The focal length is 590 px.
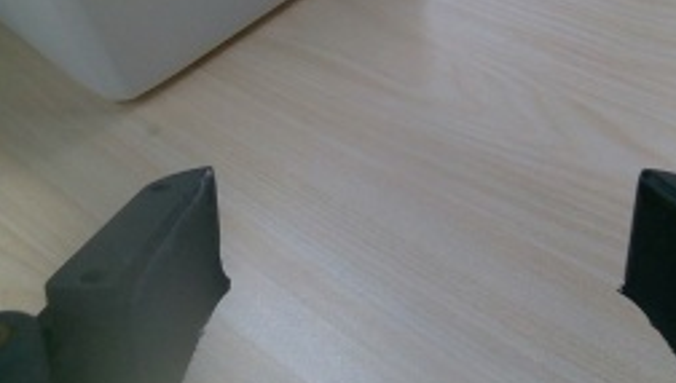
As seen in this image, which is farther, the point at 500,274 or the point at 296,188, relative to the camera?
the point at 296,188

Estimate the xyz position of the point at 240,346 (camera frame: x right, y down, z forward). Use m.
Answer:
(-0.029, 0.047, 0.182)

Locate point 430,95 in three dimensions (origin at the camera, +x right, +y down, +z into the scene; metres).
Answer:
(0.039, -0.041, 0.243)

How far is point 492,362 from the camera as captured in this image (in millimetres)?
169

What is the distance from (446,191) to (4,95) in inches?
8.17

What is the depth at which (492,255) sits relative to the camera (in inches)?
7.52

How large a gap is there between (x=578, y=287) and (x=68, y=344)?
0.15 m

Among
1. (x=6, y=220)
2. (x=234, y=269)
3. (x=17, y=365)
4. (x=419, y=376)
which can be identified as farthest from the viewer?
(x=6, y=220)

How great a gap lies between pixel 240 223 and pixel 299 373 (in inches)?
2.41

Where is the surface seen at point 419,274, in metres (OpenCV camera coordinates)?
(0.027, 0.027, 0.190)

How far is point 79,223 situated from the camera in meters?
0.22

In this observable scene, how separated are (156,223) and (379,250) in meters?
0.12

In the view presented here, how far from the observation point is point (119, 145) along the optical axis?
24.4cm

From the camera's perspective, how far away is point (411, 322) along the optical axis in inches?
7.08

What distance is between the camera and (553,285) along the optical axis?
0.596 ft

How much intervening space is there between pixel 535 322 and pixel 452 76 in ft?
0.38

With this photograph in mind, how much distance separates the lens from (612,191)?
201mm

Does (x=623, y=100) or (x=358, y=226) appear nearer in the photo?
(x=358, y=226)

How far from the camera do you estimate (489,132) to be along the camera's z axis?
22.6cm

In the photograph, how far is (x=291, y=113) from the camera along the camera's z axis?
24.5 cm

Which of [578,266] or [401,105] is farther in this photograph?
[401,105]

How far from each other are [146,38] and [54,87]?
63 millimetres

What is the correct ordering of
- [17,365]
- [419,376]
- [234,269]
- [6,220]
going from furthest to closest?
1. [6,220]
2. [234,269]
3. [419,376]
4. [17,365]
